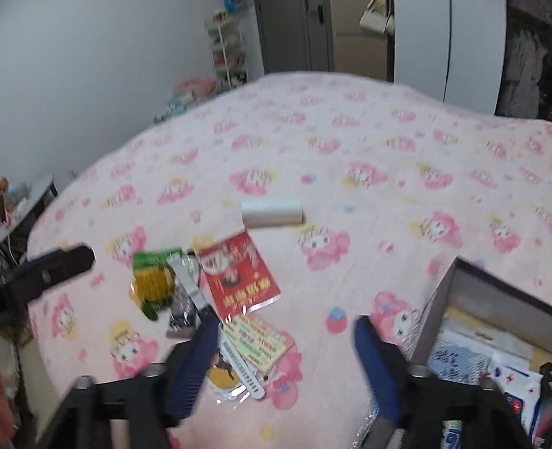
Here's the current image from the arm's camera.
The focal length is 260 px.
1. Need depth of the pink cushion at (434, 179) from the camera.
no pink cushion in this image
2. please estimate depth for the bed at (373, 166)
52.1 cm
3. Give the pixel coordinates of a white roll.
(272, 215)
4. What depth would a depth sensor at the camera report for point (504, 219)?
37.1 cm
5. How far is point (193, 125) to point (327, 270)?
71.7 cm
6. is there a green packet here
yes
